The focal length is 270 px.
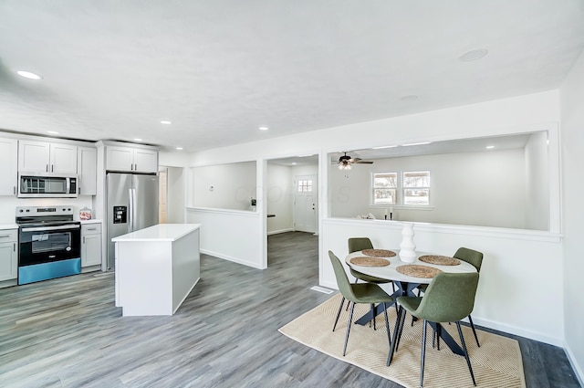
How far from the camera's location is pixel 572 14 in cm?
151

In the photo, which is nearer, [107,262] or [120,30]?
[120,30]

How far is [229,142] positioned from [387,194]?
16.0ft

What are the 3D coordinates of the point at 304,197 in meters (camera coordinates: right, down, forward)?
(0.45, 0.13, 9.91)

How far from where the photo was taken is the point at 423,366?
2.14 meters

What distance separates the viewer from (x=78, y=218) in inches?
208

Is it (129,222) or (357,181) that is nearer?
(129,222)

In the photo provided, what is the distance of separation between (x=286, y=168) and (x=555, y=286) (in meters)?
8.09

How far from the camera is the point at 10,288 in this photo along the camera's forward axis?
4.19m

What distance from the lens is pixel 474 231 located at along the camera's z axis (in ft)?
10.1

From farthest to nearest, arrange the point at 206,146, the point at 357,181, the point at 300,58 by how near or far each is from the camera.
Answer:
the point at 357,181, the point at 206,146, the point at 300,58

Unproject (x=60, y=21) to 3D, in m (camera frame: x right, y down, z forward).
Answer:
(-1.31, -0.98, 1.56)

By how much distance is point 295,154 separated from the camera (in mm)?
4754

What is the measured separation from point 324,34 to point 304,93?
1.06 m

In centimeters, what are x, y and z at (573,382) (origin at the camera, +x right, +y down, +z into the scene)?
(219, 146, 213)

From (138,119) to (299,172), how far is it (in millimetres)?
6813

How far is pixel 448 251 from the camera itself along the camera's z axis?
325 cm

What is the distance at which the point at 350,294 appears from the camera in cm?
250

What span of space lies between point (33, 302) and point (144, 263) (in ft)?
5.94

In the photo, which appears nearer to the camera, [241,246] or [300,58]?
[300,58]

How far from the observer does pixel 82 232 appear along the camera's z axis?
16.0 feet

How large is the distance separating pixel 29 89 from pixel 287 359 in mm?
3463

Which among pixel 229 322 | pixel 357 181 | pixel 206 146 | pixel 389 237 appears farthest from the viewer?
pixel 357 181
